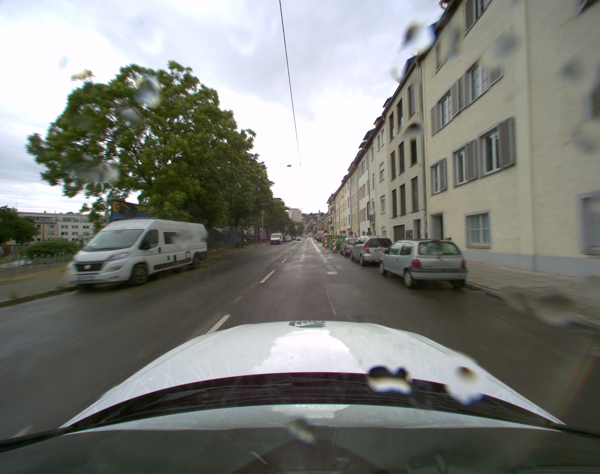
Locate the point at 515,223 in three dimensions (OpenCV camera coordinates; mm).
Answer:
(7826, -425, 8307)

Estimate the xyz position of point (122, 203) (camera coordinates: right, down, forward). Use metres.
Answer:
(-10.27, -1.79, 12.71)

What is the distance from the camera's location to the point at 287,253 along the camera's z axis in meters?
19.7

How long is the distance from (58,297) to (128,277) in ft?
5.64

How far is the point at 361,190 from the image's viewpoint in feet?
106

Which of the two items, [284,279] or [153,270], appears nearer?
[284,279]

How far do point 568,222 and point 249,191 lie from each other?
52.9ft

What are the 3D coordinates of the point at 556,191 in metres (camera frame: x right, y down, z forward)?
(7.77, -1.36, 6.92)

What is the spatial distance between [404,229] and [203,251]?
48.0 ft

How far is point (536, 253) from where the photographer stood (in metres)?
7.57

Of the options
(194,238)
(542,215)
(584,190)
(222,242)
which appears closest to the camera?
(584,190)

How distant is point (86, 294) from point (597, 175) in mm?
14915

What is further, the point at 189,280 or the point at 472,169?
the point at 472,169

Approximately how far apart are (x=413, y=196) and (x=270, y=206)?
1927 cm

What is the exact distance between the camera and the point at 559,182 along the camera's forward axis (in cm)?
682

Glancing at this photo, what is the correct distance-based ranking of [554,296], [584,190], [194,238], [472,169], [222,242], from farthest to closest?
1. [222,242]
2. [194,238]
3. [472,169]
4. [584,190]
5. [554,296]

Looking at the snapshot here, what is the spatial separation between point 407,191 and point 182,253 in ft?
50.1

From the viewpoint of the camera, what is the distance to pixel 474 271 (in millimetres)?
8242

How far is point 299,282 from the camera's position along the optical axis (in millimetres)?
7622

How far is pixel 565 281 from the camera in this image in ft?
20.0

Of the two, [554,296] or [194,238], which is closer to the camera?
[554,296]

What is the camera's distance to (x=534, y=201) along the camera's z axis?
7590 millimetres

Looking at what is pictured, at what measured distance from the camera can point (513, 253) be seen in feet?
27.4
